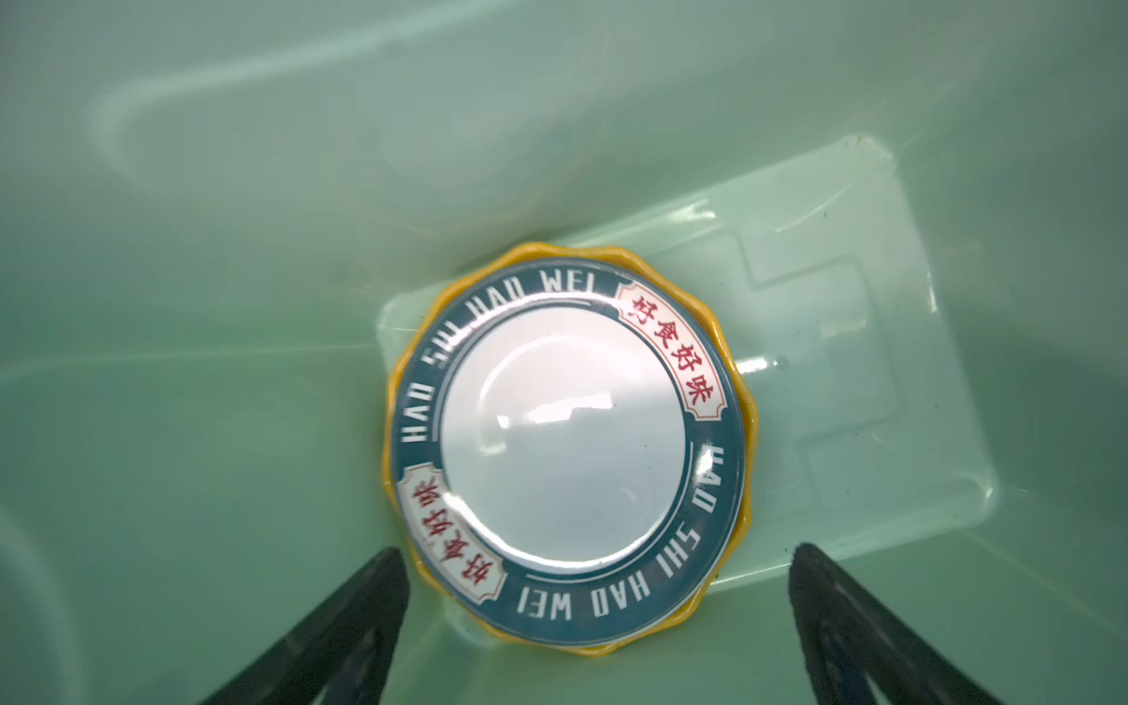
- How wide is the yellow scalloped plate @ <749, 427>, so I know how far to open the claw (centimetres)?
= 18.3
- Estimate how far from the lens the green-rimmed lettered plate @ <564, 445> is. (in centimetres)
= 20.5
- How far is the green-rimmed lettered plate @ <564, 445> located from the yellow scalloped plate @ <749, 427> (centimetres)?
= 9.2
